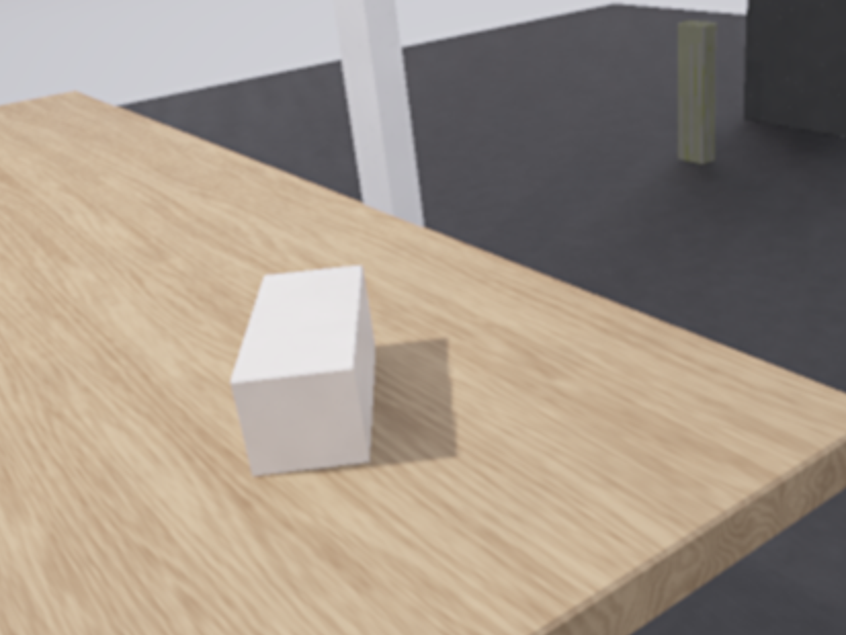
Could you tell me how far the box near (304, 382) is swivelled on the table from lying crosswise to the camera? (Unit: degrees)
89
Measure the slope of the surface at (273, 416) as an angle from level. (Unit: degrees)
90
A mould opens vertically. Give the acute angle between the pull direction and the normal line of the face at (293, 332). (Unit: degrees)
0
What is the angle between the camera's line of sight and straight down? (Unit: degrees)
66
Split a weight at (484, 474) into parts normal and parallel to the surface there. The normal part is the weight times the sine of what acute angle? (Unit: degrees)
90
